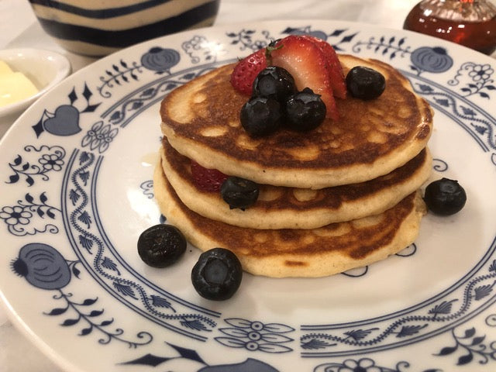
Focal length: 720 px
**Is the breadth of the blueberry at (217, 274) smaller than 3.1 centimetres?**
Yes.

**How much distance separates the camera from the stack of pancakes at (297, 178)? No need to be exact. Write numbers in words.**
Twenty-four centimetres.

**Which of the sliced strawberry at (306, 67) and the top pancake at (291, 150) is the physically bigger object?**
The top pancake.

